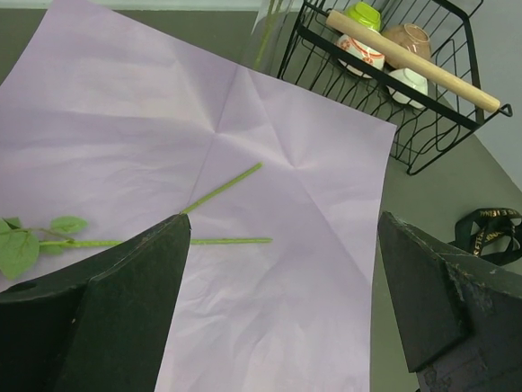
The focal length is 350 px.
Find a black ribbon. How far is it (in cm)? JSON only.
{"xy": [494, 221], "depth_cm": 61.2}
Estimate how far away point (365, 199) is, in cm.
53.4
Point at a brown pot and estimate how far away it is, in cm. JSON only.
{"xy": [408, 36], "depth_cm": 75.2}
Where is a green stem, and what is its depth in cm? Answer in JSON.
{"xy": [249, 172], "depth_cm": 50.4}
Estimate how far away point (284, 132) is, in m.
0.526
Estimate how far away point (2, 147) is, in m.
0.401
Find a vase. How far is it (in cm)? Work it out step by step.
Position in the image: (259, 57)
Edge pixels: (257, 17), (283, 25)
Apparent size = √((283 − 257)² + (25 − 17)²) = 27 px
Actual size ≈ 3.6 cm
Depth = focal length × actual size ÷ apparent size = 350 × 3.6 ÷ 27 = 46.7 cm
